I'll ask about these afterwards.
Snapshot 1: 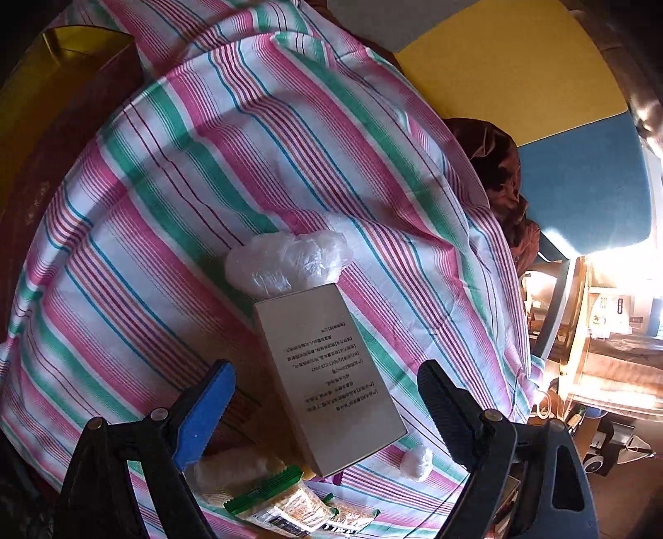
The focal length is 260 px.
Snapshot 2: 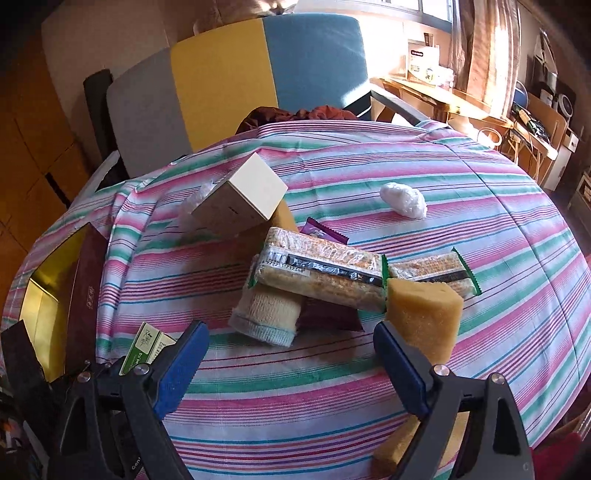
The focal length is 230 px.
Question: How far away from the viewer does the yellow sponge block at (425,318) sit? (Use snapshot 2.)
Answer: The distance between the lens and the yellow sponge block at (425,318) is 0.131 metres.

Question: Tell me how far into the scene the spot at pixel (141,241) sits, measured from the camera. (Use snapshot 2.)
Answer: Seen from the camera, the spot at pixel (141,241) lies at a depth of 0.279 metres.

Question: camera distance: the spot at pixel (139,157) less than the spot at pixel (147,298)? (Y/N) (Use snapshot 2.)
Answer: N.

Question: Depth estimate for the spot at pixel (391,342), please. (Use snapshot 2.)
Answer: The image puts the spot at pixel (391,342) at a depth of 0.092 metres.

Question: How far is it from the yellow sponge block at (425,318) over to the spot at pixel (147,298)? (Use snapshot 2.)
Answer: The spot at pixel (147,298) lies at a distance from the yellow sponge block at (425,318) of about 0.276 metres.

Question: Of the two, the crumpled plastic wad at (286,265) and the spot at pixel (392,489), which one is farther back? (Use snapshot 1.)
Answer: Of the crumpled plastic wad at (286,265) and the spot at pixel (392,489), the camera is farther from the spot at pixel (392,489).

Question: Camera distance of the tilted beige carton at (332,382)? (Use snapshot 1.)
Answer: From where the picture was taken, the tilted beige carton at (332,382) is about 0.116 metres away.

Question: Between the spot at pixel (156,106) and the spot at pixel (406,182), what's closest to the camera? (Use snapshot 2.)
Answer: Comparing the spot at pixel (156,106) and the spot at pixel (406,182), the smaller distance from the camera belongs to the spot at pixel (406,182).

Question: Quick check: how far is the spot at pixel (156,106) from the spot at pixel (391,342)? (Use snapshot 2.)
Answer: The direct distance between the spot at pixel (156,106) and the spot at pixel (391,342) works out to 1.032 metres.

